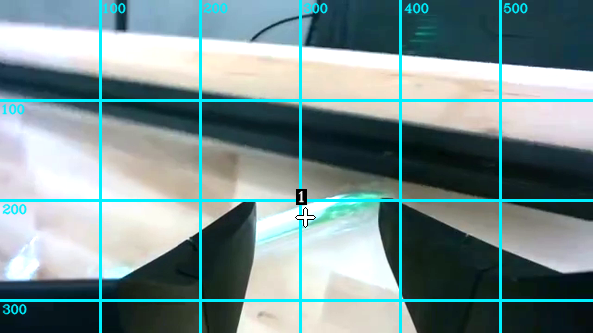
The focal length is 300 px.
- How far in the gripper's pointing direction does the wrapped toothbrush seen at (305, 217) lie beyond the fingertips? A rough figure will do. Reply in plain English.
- Only counting the approach direction, the wrapped toothbrush seen at (305, 217) is forward of the fingertip plane by 0.02 m.
